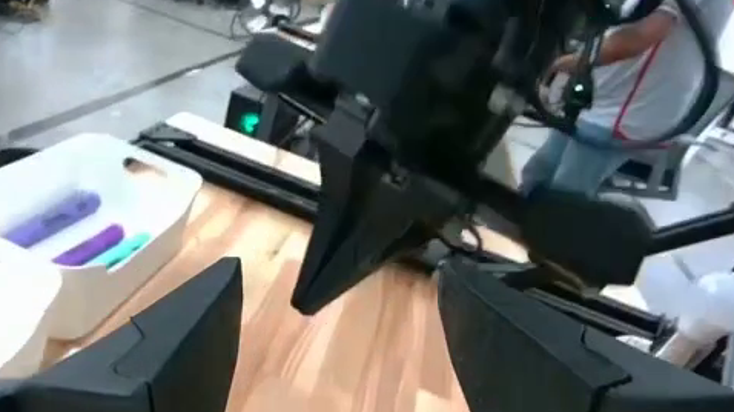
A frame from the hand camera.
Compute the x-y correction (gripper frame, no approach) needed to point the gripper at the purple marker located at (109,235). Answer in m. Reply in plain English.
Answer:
The alignment correction needed for the purple marker located at (109,235) in the gripper frame is 0.202 meters to the left and 0.142 meters down.
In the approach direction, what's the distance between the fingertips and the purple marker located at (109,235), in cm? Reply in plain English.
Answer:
Measured along the approach axis, the fingertips are short of the purple marker located at (109,235) by 34.4 centimeters.
